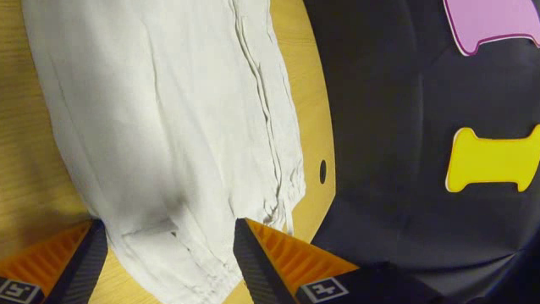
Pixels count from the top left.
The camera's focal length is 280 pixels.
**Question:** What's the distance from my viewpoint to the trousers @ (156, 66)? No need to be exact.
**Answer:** Somewhere near 6 inches.

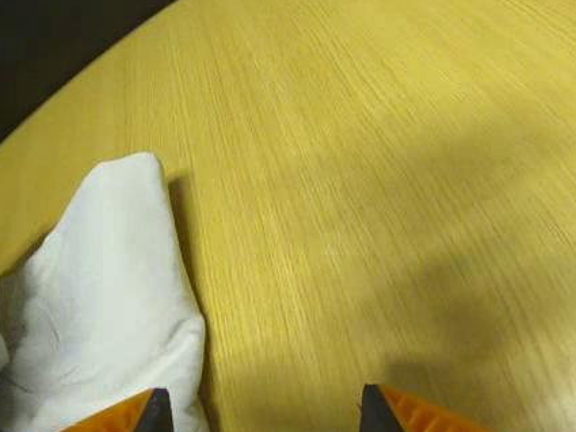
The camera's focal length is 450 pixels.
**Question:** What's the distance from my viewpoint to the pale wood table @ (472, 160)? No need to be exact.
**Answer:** Somewhere near 9 inches.

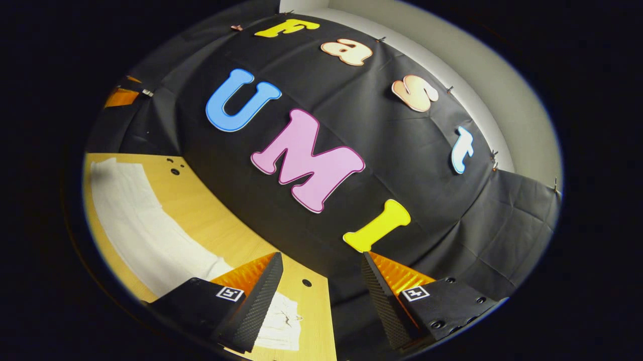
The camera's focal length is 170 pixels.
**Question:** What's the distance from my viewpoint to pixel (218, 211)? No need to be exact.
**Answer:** Somewhere near 26 inches.

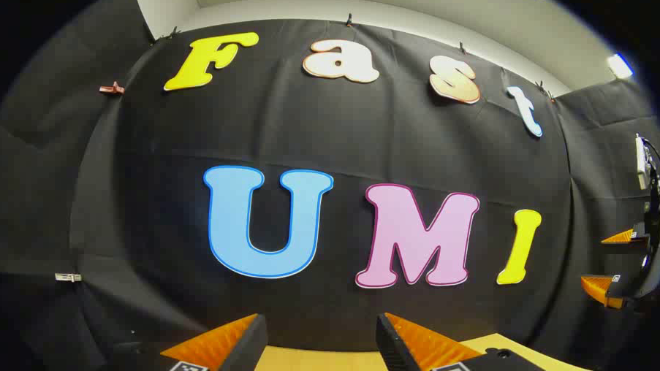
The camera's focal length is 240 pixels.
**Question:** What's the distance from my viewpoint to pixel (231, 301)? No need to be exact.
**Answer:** Somewhere near 21 inches.

